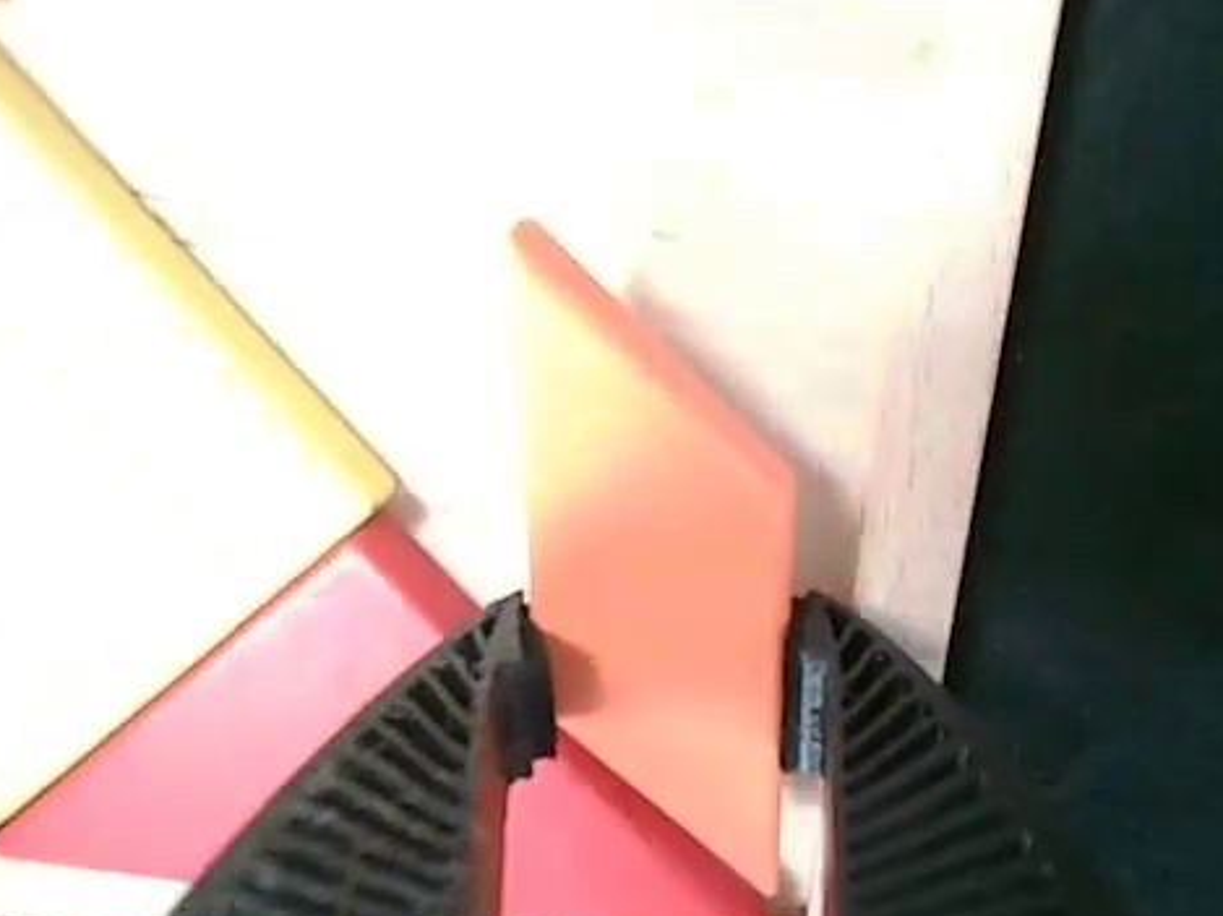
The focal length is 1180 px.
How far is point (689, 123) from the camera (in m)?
0.12
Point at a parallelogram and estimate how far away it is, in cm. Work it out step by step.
Position in the image: (661, 546)
Opposite edges: (533, 564), (794, 553)
Size in the image = sqrt((794 - 533)**2 + (564 - 553)**2) = 261 px
True size ~ 2.7 cm
Depth = focal length * true size / size in the image = 1180 * 2.7 / 261 = 12.2 cm
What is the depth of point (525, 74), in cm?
11.9
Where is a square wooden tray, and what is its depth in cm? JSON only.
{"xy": [945, 259], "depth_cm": 12.2}
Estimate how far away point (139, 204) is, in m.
0.13
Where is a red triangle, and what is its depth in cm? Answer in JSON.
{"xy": [217, 742], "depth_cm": 14.7}
